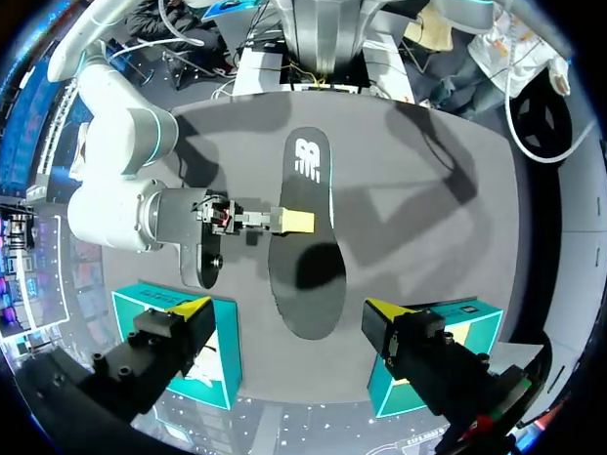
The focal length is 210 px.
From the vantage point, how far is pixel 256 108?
518 mm

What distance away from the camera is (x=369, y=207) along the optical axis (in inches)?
19.90

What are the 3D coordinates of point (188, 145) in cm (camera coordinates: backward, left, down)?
(-52.4, 34.9, -24.9)

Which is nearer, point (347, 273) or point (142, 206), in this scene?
point (142, 206)

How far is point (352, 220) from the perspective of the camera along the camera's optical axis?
1.661 feet

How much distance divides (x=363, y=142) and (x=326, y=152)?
0.326 m

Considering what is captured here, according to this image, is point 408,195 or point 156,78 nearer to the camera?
point 408,195

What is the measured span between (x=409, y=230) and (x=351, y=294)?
227 millimetres

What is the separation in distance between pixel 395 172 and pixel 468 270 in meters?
0.399

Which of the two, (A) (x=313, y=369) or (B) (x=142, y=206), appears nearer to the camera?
(B) (x=142, y=206)

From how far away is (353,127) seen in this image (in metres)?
0.509

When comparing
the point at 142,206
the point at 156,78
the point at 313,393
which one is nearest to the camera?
the point at 142,206

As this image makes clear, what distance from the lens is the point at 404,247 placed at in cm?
50.1

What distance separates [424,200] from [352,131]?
276 mm

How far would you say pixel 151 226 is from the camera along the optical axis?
0.193 meters

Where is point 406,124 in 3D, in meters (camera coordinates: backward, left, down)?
(-0.504, -0.306, -0.305)

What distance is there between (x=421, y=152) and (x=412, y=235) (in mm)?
244

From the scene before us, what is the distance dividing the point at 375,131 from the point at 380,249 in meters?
0.323

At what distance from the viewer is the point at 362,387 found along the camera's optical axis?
494mm

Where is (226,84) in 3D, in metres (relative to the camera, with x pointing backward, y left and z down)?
(-1.296, 0.616, -1.163)

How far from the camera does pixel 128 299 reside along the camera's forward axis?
0.380 m

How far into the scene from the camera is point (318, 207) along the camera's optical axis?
23.7 centimetres

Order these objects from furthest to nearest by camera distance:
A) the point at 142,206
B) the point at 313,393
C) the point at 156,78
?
1. the point at 156,78
2. the point at 313,393
3. the point at 142,206
